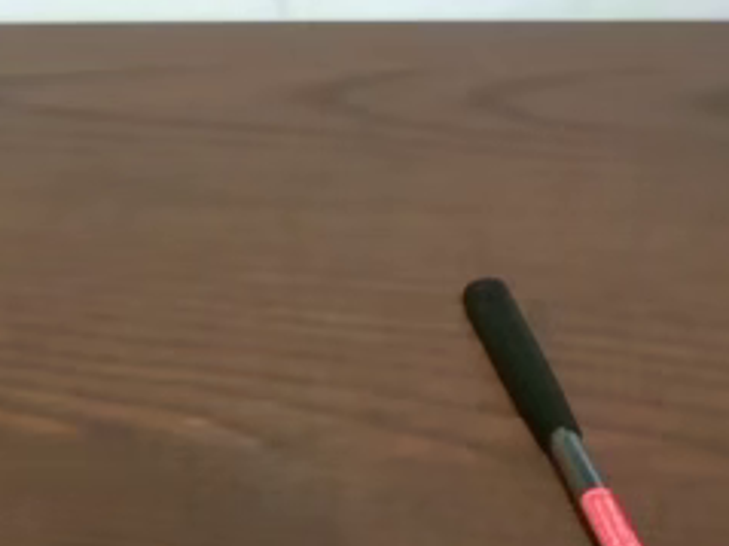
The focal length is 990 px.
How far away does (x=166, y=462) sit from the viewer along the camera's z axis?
320 millimetres

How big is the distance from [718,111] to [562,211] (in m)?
0.124

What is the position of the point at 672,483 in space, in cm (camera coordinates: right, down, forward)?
(9.2, 6.4, 32.6)

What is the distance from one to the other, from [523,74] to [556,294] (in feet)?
0.597

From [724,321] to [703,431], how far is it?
6.0 cm

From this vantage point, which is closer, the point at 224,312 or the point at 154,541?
the point at 154,541

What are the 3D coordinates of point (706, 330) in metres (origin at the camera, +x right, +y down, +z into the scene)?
(0.120, 0.021, 0.385)

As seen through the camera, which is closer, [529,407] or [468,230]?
[529,407]

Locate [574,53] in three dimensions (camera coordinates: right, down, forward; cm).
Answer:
(11.0, -11.9, 56.2)

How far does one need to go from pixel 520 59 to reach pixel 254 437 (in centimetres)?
30.8

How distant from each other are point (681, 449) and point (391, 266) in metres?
0.128

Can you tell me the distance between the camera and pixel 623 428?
0.343m

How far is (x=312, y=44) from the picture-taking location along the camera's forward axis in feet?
1.890

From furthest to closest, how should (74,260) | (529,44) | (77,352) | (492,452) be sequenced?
(529,44) → (74,260) → (77,352) → (492,452)

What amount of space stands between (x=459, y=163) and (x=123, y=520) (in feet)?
0.804

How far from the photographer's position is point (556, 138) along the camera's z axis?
0.493 metres

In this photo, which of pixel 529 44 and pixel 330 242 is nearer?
pixel 330 242

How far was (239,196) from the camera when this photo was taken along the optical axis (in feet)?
1.470

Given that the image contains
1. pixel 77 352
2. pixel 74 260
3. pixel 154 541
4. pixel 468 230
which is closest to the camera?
pixel 154 541

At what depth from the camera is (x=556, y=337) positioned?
378 millimetres

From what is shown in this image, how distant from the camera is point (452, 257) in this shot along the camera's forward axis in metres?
0.414

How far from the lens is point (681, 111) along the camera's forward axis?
1.685 ft

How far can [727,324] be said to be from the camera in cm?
38.8
